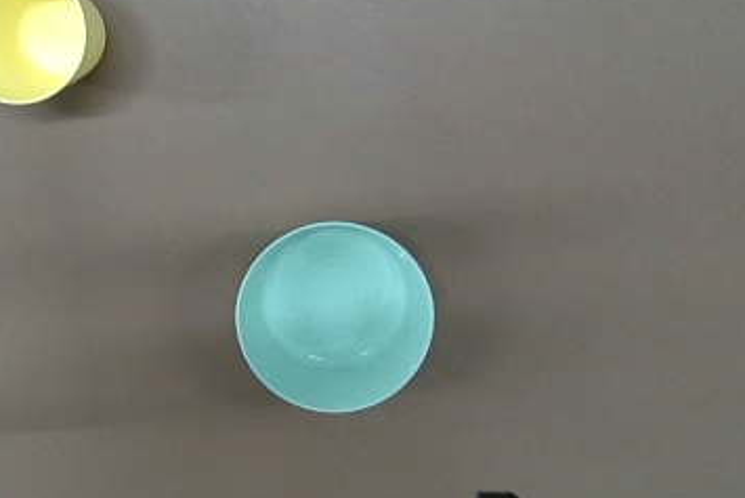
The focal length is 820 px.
Prompt: How far back from the lens is the small round pale mint-green bowl?
(a) 259 millimeters
(b) 533 millimeters
(c) 61 millimeters
(d) 126 millimeters
Response: (b)

Prompt: Width of the small round pale mint-green bowl please.
(a) 58 millimeters
(b) 125 millimeters
(c) 13 millimeters
(d) 27 millimeters
Response: (b)

Prompt: From where this photo was taken, how far away is the cup at (24, 34)?
(a) 500 millimeters
(b) 806 millimeters
(c) 310 millimeters
(d) 192 millimeters
Response: (a)

